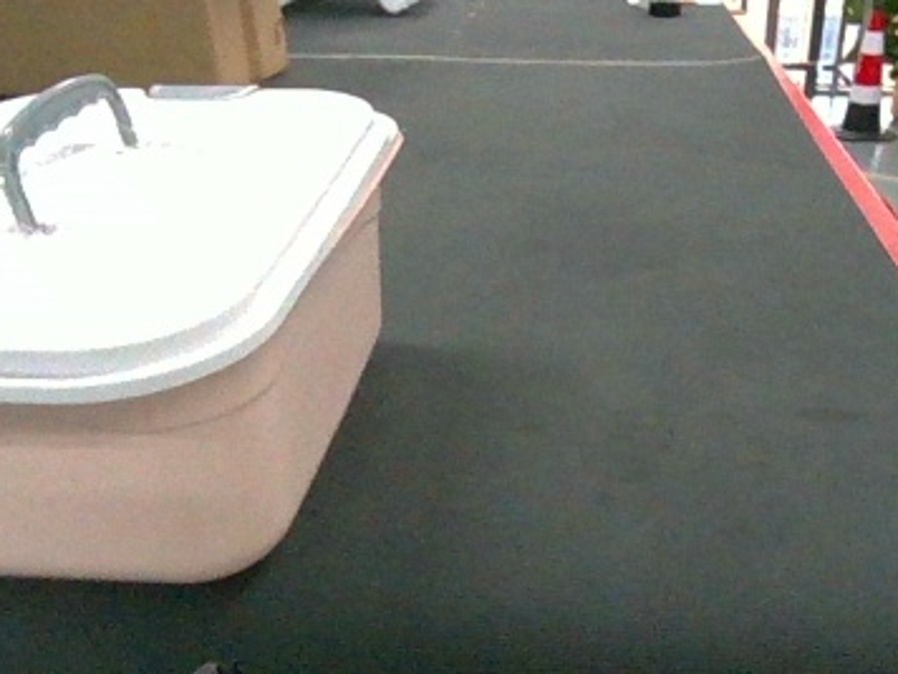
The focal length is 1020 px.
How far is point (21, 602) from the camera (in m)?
0.474
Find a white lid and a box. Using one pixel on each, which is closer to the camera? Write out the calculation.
White lid: pixel (190, 238), depth ≈ 41.9 cm
Box: pixel (76, 359), depth ≈ 34.5 cm
Comparison: 34.5 < 41.9
Closer: box
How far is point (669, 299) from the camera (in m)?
0.773
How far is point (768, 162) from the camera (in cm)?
109.3
